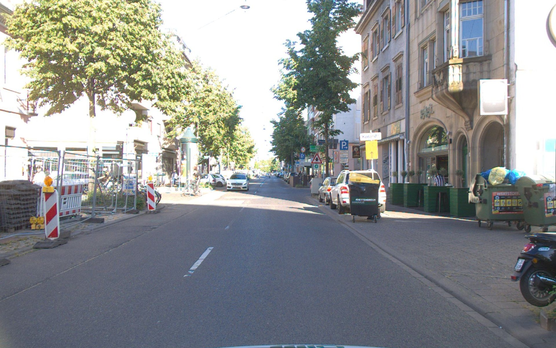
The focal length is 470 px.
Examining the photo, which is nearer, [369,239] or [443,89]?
[369,239]

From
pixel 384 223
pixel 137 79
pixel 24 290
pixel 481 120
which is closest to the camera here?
pixel 24 290

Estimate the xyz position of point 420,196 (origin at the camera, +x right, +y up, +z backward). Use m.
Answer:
(6.24, -1.08, -21.15)

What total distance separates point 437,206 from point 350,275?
12.2m

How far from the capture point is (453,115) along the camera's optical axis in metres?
18.6

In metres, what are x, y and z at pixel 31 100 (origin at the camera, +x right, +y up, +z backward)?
(-11.70, 3.16, -21.83)

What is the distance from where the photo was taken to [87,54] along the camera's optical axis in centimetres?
1765

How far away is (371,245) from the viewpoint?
35.1 ft

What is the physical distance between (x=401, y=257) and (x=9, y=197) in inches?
381

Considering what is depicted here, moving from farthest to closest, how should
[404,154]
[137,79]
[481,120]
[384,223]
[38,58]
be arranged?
[404,154]
[137,79]
[38,58]
[481,120]
[384,223]

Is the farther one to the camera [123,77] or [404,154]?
[404,154]

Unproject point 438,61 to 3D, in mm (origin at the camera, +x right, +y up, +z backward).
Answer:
(5822, 3898, -17461)

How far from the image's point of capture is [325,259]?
864 cm

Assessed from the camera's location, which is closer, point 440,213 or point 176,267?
point 176,267

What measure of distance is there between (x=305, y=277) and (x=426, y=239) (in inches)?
199

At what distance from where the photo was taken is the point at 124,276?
23.2ft

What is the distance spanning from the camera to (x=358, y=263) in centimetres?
828

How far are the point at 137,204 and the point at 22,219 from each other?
6.11 metres

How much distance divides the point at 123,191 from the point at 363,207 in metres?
10.1

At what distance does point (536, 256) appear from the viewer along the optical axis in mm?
5327

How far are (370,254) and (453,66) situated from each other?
9022mm

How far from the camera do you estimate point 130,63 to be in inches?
848

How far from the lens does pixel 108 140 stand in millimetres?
39276
